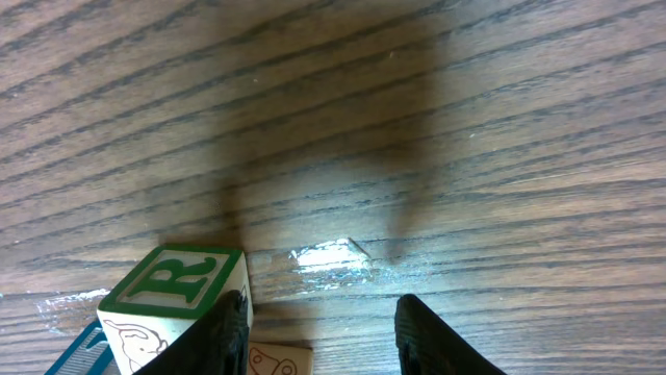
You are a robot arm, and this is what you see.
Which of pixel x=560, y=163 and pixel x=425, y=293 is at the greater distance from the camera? Pixel x=425, y=293.
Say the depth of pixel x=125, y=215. 0.107 m.
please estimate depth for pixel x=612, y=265 0.102 m.
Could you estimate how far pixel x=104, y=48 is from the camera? 0.085 m.
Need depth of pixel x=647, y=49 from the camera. 0.077 m.
